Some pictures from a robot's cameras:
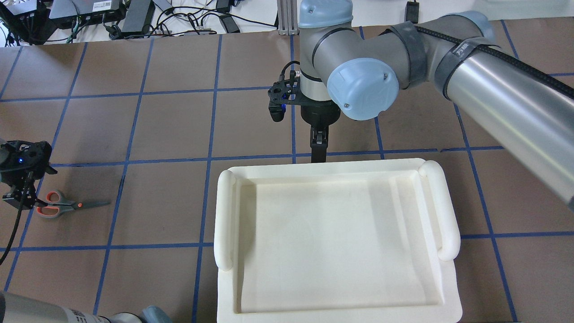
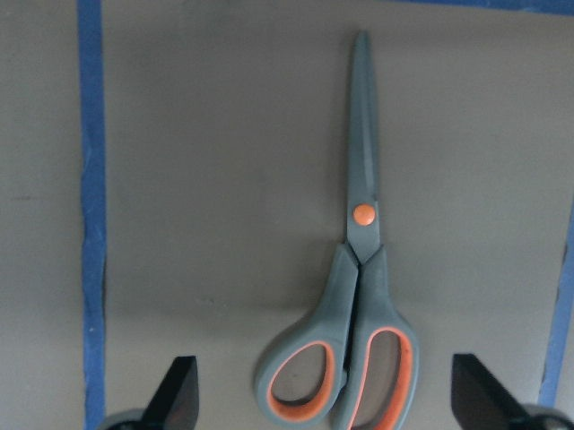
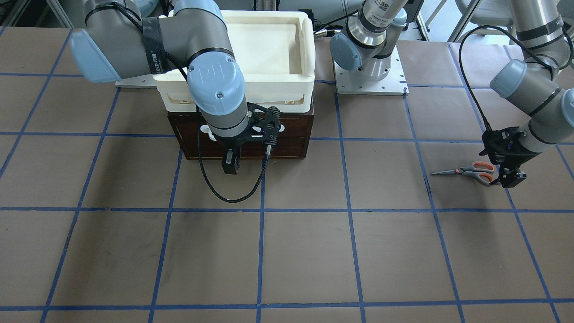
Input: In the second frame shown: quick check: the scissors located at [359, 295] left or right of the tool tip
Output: right
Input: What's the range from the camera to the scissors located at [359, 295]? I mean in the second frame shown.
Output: 200 millimeters
